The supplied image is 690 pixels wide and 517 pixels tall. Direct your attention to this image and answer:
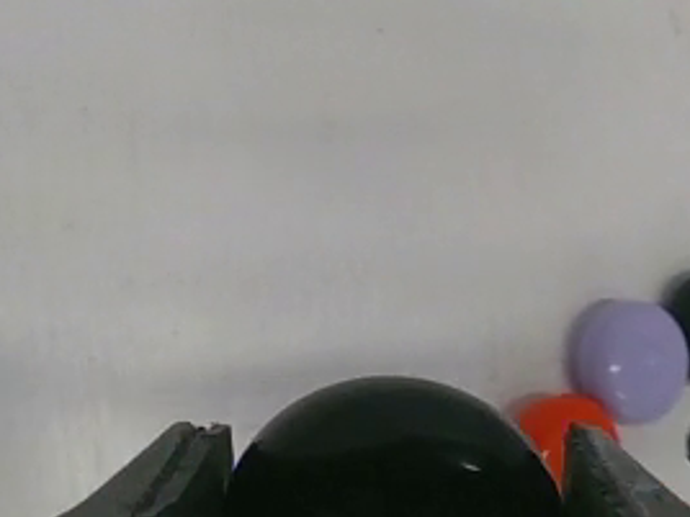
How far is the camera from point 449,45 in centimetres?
37.6

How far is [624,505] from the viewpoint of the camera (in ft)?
0.352

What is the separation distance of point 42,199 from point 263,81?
83 mm

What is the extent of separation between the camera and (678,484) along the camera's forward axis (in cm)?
40.6

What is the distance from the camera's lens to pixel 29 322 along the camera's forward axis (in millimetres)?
295

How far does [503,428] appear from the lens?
0.136 meters

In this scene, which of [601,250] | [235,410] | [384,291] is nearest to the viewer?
[235,410]

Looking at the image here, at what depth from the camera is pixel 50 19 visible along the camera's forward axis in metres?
0.308

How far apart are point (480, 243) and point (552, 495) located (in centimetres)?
24.0

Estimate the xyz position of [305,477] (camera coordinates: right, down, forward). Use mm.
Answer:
(-5, 29, 132)

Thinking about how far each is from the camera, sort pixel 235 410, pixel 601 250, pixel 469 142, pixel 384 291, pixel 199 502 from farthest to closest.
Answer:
pixel 601 250
pixel 469 142
pixel 384 291
pixel 235 410
pixel 199 502

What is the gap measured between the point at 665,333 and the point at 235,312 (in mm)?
169

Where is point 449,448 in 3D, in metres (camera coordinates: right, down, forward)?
(0.014, 0.025, 0.131)

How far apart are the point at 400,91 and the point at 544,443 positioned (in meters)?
0.135

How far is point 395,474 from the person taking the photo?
13.1cm

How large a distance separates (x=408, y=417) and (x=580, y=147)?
289 mm

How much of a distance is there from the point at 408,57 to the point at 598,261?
11.1 centimetres

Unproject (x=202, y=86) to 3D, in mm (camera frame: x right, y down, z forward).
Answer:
(-45, -54, 329)

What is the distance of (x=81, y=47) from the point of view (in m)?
0.312

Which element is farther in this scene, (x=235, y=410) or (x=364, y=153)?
(x=364, y=153)

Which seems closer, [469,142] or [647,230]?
[469,142]

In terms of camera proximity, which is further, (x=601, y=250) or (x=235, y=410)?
(x=601, y=250)

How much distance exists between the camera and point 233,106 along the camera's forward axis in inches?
13.10
